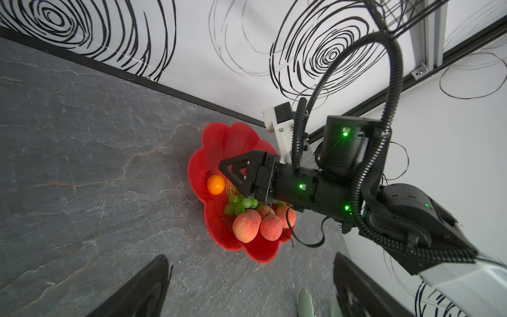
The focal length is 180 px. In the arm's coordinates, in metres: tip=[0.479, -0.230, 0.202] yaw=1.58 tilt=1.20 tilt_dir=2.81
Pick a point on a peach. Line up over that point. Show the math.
Peach: at (270, 228)
Spot straight below the gripper: (142, 281)
Error right in the picture ≈ 0.168 m
Error up in the picture ≈ 0.075 m
Picture right, in the arm's axes = (cos(yaw), sin(yaw)) = (cos(1.58), sin(1.58)) = (-0.009, 1.000)
Picture up, in the arm's axes = (-sin(yaw), cos(yaw)) = (-1.000, -0.009)
Move = error right * picture right + error up * picture up = 0.168 * (-0.009, 1.000) + 0.075 * (-1.000, -0.009) = (-0.077, 0.167) m
Target = tip + move = (0.479, -0.230) + (-0.077, 0.167) = (0.402, -0.063) m
Distance to move = sqrt((-0.077)^2 + 0.167^2) = 0.184 m
Lined up before the move (within 0.02 m)? 0.184 >= 0.02, so no
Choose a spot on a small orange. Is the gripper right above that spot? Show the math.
Small orange: at (215, 181)
Spot straight below the gripper: (142, 281)
Error right in the picture ≈ 0.063 m
Error up in the picture ≈ 0.136 m
Picture right, in the arm's axes = (cos(yaw), sin(yaw)) = (cos(1.58), sin(1.58)) = (-0.009, 1.000)
Picture up, in the arm's axes = (-sin(yaw), cos(yaw)) = (-1.000, -0.009)
Move = error right * picture right + error up * picture up = 0.063 * (-0.009, 1.000) + 0.136 * (-1.000, -0.009) = (-0.137, 0.062) m
Target = tip + move = (0.479, -0.230) + (-0.137, 0.062) = (0.342, -0.168) m
Distance to move = sqrt((-0.137)^2 + 0.062^2) = 0.150 m
Lined up (within 0.02 m)? 0.150 >= 0.02, so no
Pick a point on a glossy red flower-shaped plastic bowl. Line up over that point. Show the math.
Glossy red flower-shaped plastic bowl: at (228, 141)
Spot straight below the gripper: (142, 281)
Error right in the picture ≈ 0.082 m
Error up in the picture ≈ 0.232 m
Picture right, in the arm's axes = (cos(yaw), sin(yaw)) = (cos(1.58), sin(1.58)) = (-0.009, 1.000)
Picture up, in the arm's axes = (-sin(yaw), cos(yaw)) = (-1.000, -0.009)
Move = error right * picture right + error up * picture up = 0.082 * (-0.009, 1.000) + 0.232 * (-1.000, -0.009) = (-0.233, 0.080) m
Target = tip + move = (0.479, -0.230) + (-0.233, 0.080) = (0.246, -0.150) m
Distance to move = sqrt((-0.233)^2 + 0.080^2) = 0.246 m
Lined up before the move (within 0.02 m)? 0.246 >= 0.02, so no
